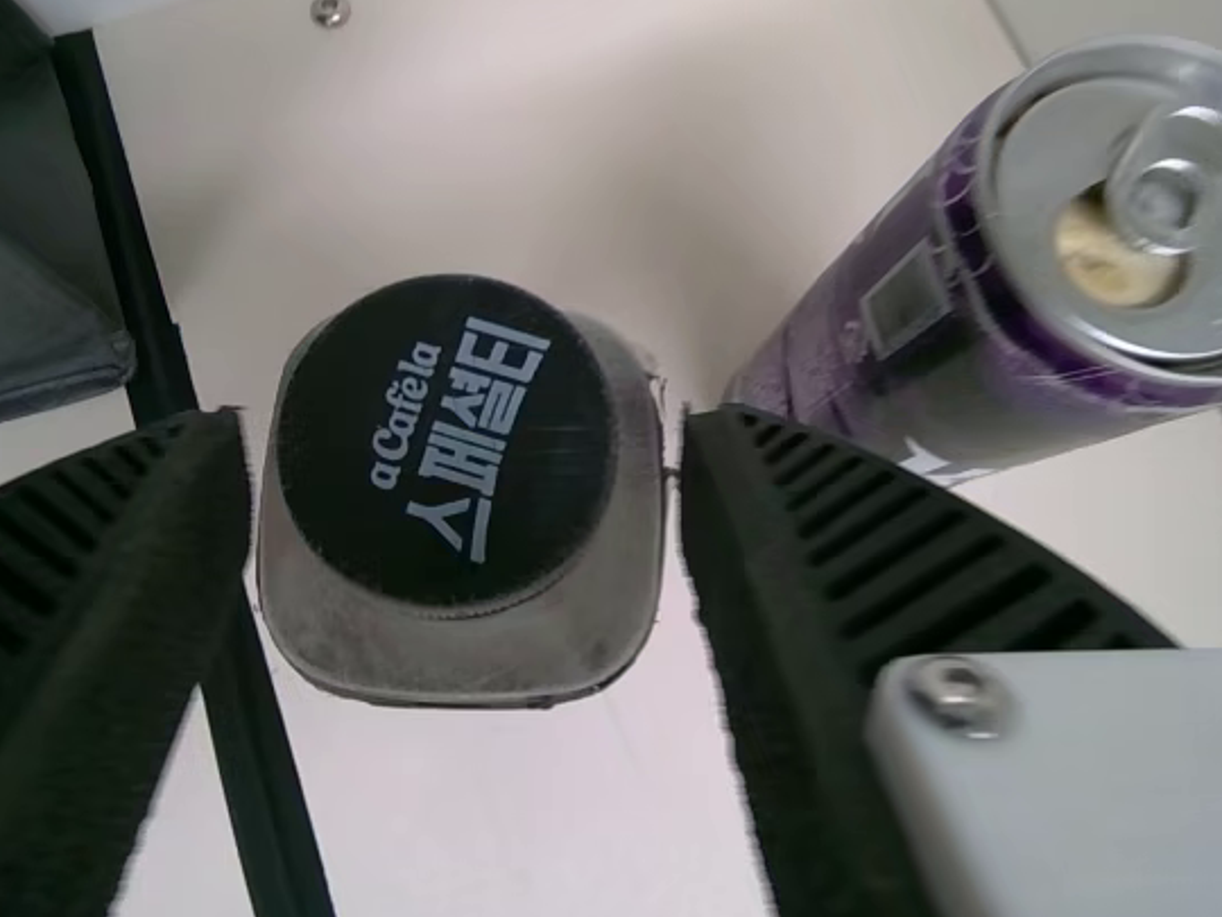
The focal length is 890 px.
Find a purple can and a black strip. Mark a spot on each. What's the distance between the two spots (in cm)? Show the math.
Purple can: at (1042, 302), depth ~ 12.4 cm
Black strip: at (252, 759), depth ~ 24.0 cm
Gap in the image plane ~ 18.7 cm
Depth gap = 24.0 - 12.4 = 11.6 cm
Straight-line distance = sqrt(gap in the image plane**2 + depth gap**2) = sqrt(18.7**2 + 11.6**2) = 22.0 cm
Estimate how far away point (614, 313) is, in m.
0.280
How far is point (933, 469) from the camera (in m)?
0.175
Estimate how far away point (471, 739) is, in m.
0.244
